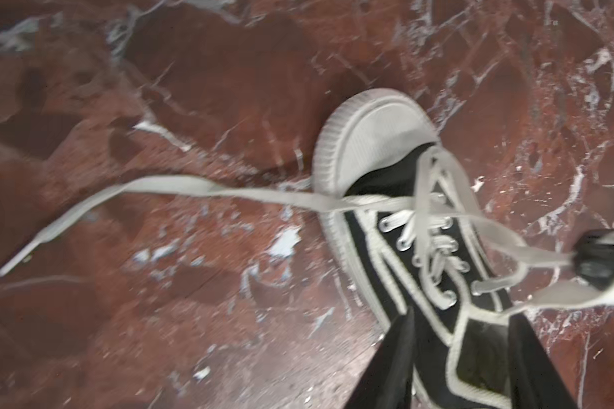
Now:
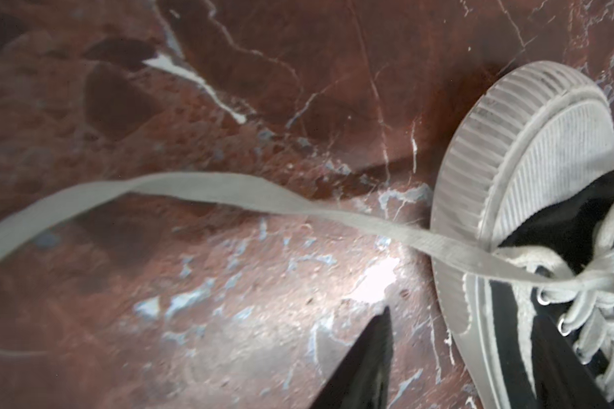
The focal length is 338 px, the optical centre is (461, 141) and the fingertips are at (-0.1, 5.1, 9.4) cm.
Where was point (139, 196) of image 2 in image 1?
[132, 193]
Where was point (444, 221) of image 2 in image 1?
[316, 190]
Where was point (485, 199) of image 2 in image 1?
[329, 169]
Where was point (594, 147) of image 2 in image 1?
[403, 130]
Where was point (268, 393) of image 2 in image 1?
[218, 315]
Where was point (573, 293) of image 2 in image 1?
[404, 220]
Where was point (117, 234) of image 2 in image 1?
[124, 214]
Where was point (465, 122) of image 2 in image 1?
[321, 131]
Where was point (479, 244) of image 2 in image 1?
[331, 195]
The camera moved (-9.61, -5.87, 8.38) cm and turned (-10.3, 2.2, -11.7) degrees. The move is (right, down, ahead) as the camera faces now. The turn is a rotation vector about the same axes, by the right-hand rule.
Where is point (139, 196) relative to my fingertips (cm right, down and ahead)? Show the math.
Match in image 1: (132, 193)
Lens distortion: small
With the camera's turn undone = (132, 193) rotated by (10.3, -2.2, 11.7) degrees = (106, 61)
Disparity in y = 61 - 196 = -135 px
Pixels from centre = 61 - 141 = -80 px
Depth = (focal length * move down - pixels from centre * move ahead) / disparity = (338 * (-5.87) - (-80) * 8.38) / (-135) = (-1984.06 - (-670.4)) / (-135) = -1313.66 / (-135) = 9.7 cm
Right of the camera = (x - centre x) * depth / focal length = (139 - 461) * 9.7 / 338 = -9.2 cm
Down from the camera = (y - centre y) * depth / focal length = (196 - 141) * 9.7 / 338 = 1.6 cm
From the fingertips = (right, down, depth) - fingertips = (-9.2, 1.6, 9.7) - (-0.1, 5.1, 9.4) = (-9.1, -3.5, 0.3) cm
If I closed now, would that point be between the fingertips? no
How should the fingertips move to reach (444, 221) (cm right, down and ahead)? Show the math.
Match in image 1: (316, 190)
Lens distortion: small
With the camera's turn undone = (316, 190) rotated by (10.3, -2.2, 11.7) degrees = (300, 97)
Disparity in x = 300 - 444 = -144 px
Pixels from centre = 300 - 461 = -161 px
Depth = (focal length * move right - pixels from centre * move ahead) / disparity = (338 * (-9.61) - (-161) * 8.38) / (-144) = (-3248.18 - (-1349.18)) / (-144) = -1899 / (-144) = 13.2 cm
Right of the camera ~ -0.6 cm
Down from the camera ~ 2.9 cm
From the fingertips = (right, down, depth) - fingertips = (-0.6, 2.9, 13.2) - (-0.1, 5.1, 9.4) = (-0.5, -2.2, 3.8) cm
If I closed now, would that point be between the fingertips? no
